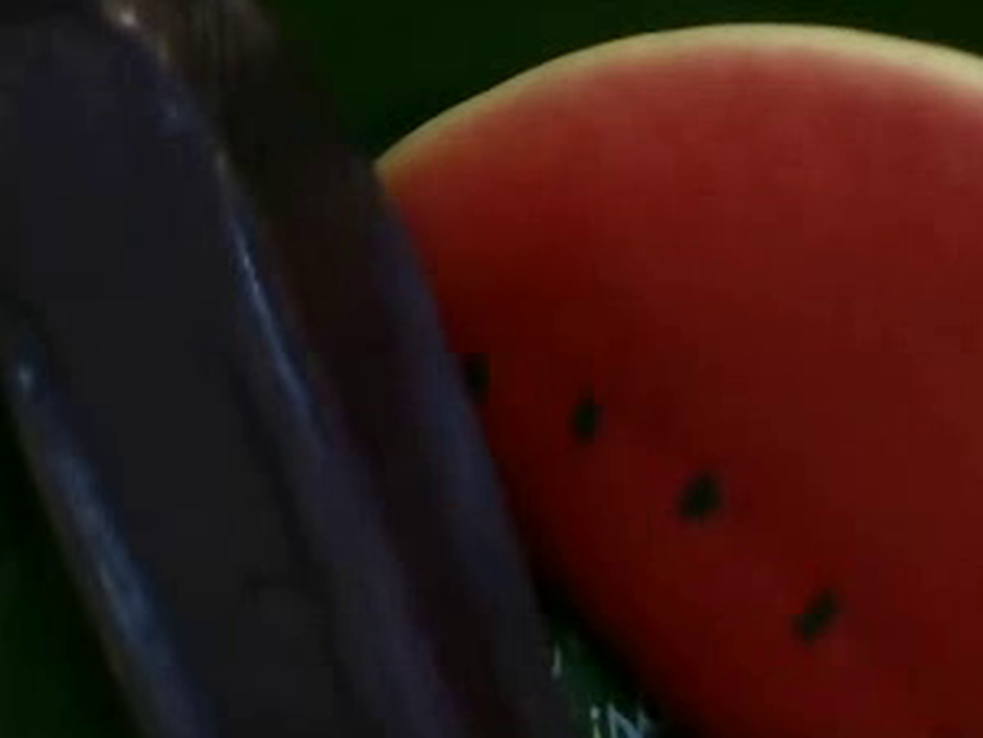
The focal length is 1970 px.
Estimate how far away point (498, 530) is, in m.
0.213
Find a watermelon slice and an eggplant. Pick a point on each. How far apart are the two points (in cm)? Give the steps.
Watermelon slice: pixel (870, 360), depth ~ 20.9 cm
Eggplant: pixel (233, 377), depth ~ 20.1 cm
Gap in the image plane ~ 6.7 cm
Depth gap = 20.9 - 20.1 = 0.8 cm
Straight-line distance = sqrt(gap in the image plane**2 + depth gap**2) = sqrt(6.7**2 + 0.8**2) = 6.7 cm
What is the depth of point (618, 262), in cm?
22.3
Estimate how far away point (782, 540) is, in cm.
21.7
